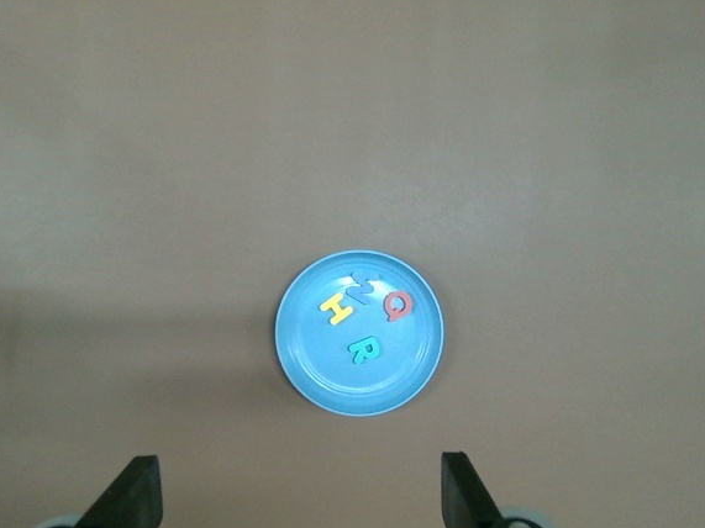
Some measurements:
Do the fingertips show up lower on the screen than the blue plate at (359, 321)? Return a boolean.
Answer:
True.
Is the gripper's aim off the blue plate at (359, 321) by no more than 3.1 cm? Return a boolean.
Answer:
False
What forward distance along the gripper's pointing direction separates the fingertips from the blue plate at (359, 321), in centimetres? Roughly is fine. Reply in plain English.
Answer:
Measured along the approach axis, the fingertips are short of the blue plate at (359, 321) by 42 cm.
